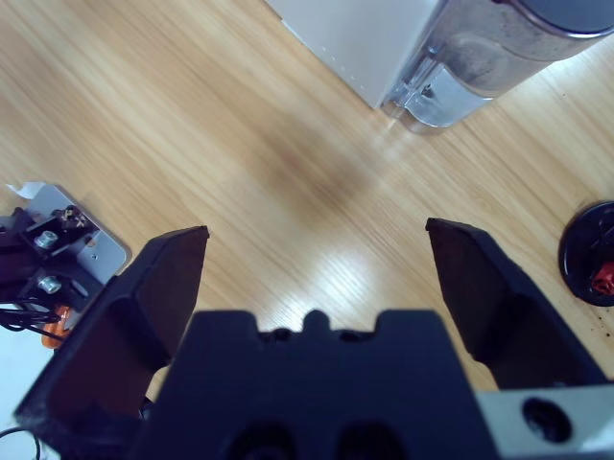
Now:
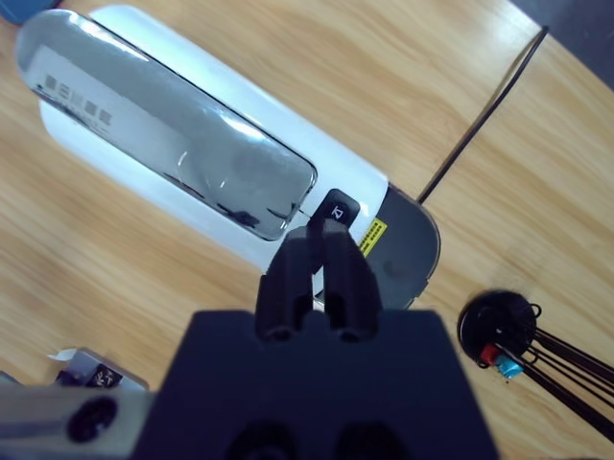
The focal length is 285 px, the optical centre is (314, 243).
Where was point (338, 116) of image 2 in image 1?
out of view
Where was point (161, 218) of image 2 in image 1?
[197, 23]
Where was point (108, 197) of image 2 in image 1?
out of view
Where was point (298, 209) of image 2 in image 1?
out of view
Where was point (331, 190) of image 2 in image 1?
out of view
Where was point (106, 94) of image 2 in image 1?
out of view
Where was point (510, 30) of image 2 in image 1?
out of view
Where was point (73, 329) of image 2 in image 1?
[48, 155]
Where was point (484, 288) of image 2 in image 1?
[598, 198]
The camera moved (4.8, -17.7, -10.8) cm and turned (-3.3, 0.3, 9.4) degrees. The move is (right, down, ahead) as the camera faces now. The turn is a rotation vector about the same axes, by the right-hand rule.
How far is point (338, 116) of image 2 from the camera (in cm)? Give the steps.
In image 1: out of view, so can't triangulate
Estimated depth: about 36.2 cm
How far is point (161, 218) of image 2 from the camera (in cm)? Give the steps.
In image 1: (197, 23)
Lens distortion: small
Corrected for the turn = (197, 23) rotated by (3.3, -0.3, -9.4) degrees = (152, 19)
Parallax in y = 19 - 218 = -199 px
Pixels from centre = 19 - 243 = -224 px
Depth = (focal length * move down - pixels from centre * move ahead) / parallax = (285 * (-17.7) - (-224) * (-10.8)) / (-199) = (-5044.5 - 2419.2) / (-199) = -7463.7 / (-199) = 37.5 cm
